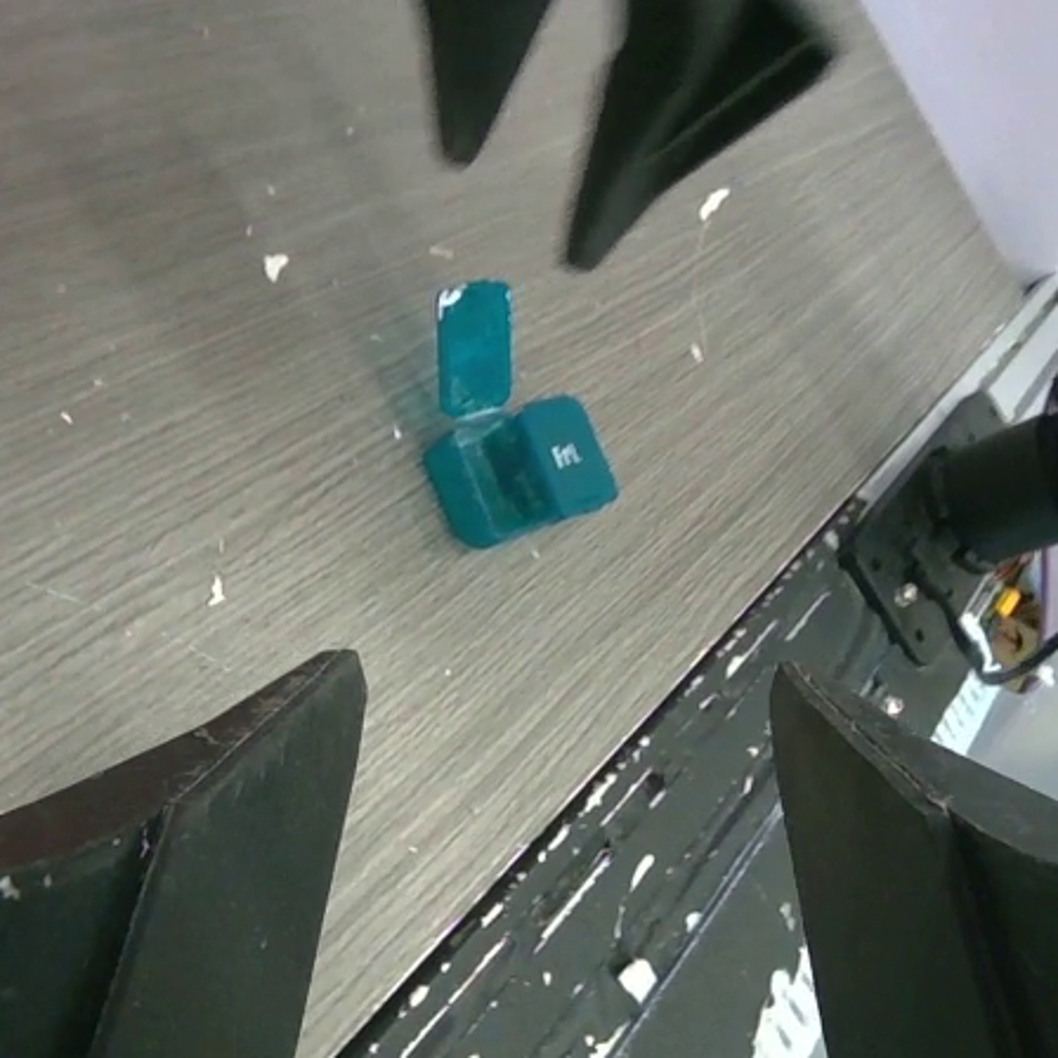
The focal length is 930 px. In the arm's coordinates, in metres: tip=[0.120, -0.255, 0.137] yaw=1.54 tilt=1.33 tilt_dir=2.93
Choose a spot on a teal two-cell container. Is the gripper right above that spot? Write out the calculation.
Teal two-cell container: at (525, 471)
Going straight down, the gripper lands at: (280, 777)
Error right in the picture ≈ 0.061 m
Error up in the picture ≈ 0.102 m
Picture right, in the arm's axes = (cos(yaw), sin(yaw)) = (cos(1.54), sin(1.54)) = (0.031, 1.000)
Picture up, in the arm's axes = (-sin(yaw), cos(yaw)) = (-1.000, 0.031)
Move = error right * picture right + error up * picture up = 0.061 * (0.031, 1.000) + 0.102 * (-1.000, 0.031) = (-0.100, 0.064) m
New position = tip + move = (0.120, -0.255) + (-0.100, 0.064) = (0.020, -0.191) m
Length of the move = sqrt((-0.100)^2 + 0.064^2) = 0.119 m
Lined up (within 0.02 m)? 0.119 >= 0.02, so no
